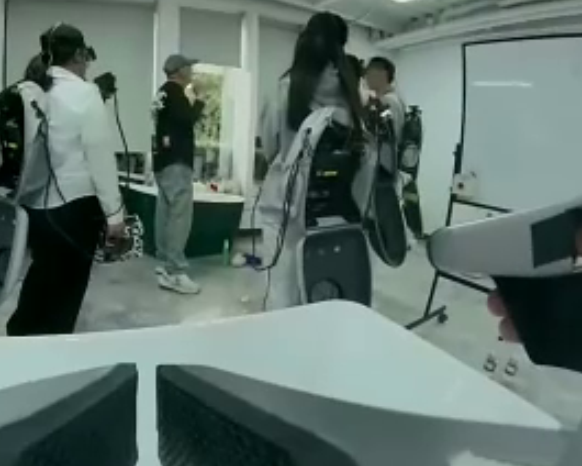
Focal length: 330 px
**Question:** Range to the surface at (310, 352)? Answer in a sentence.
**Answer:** It's 34.7 in away.

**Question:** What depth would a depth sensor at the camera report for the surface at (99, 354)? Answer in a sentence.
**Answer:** The camera is 26.6 in from the surface at (99, 354).

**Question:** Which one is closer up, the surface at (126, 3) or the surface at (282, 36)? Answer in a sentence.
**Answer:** The surface at (126, 3) is in front.

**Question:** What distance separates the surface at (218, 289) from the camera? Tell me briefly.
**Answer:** 94.7 in, roughly.

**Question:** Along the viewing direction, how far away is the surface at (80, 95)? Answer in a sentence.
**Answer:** It's 35.3 in away.

